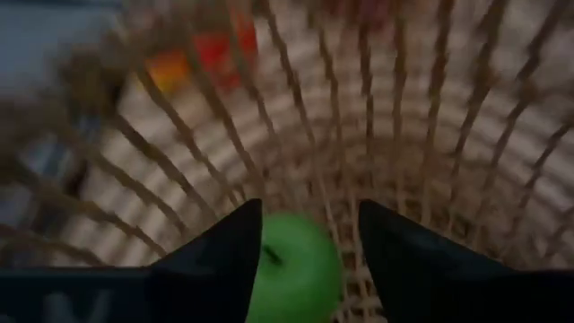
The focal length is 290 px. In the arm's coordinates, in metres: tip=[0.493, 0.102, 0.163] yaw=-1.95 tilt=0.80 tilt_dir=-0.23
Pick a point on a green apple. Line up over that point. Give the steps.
Green apple: pixel (296, 274)
Where the gripper would land: (326, 250)
Offset right in the picture ≈ -0.019 m
Offset up in the picture ≈ -0.014 m
Picture right, in the arm's axes = (cos(yaw), sin(yaw)) = (cos(-1.95), sin(-1.95)) = (-0.370, -0.929)
Picture up, in the arm's axes = (-sin(yaw), cos(yaw)) = (0.929, -0.370)
Move = offset right · picture right + offset up · picture up = -0.019 · (-0.370, -0.929) + (-0.014) · (0.929, -0.370) = (-0.006, 0.023) m
Target = tip + move = (0.493, 0.102) + (-0.006, 0.023) = (0.487, 0.125) m
Distance to move = √((-0.006)² + 0.023²) = 0.024 m
Lined up to begin with (within 0.02 m)? 0.024 ≥ 0.02, so no
